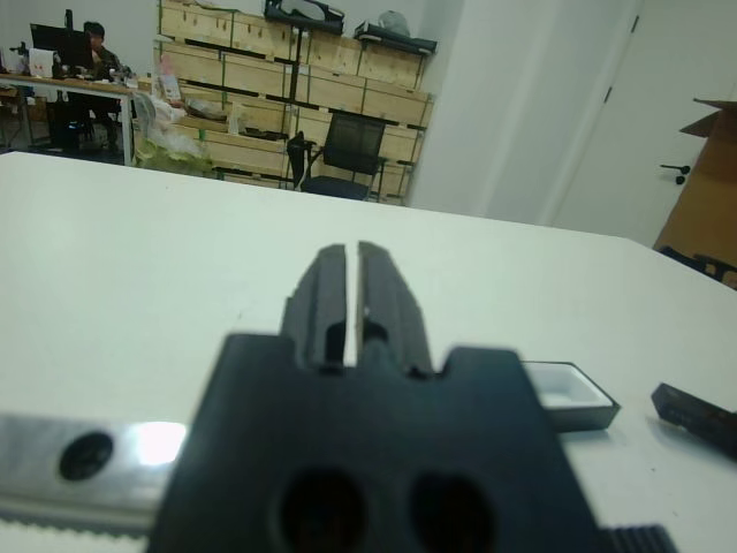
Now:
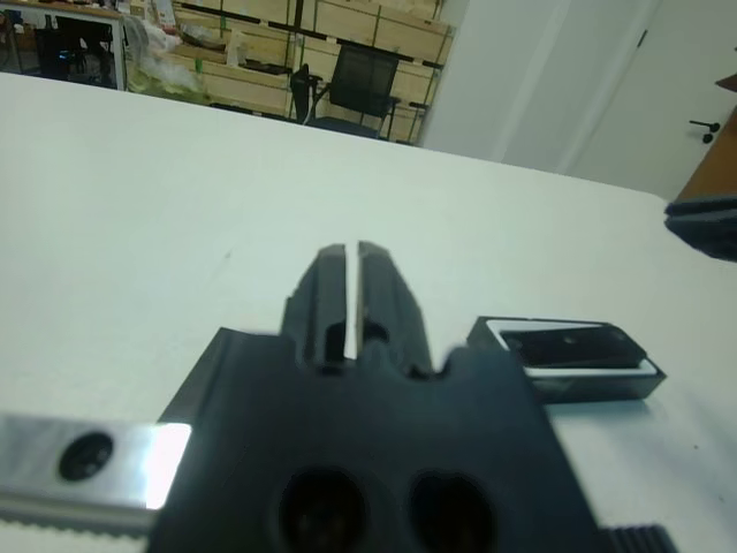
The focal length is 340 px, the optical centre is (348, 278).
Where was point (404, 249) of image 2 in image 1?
hidden
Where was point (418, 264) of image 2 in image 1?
hidden
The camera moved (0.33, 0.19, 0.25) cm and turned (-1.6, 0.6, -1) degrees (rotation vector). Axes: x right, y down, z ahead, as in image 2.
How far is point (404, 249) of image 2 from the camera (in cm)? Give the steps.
Same point in image 1: hidden, so can't triangulate
Depth ≈ 34.3 cm
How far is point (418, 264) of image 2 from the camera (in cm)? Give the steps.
Same point in image 1: hidden, so can't triangulate
Depth ≈ 32.2 cm
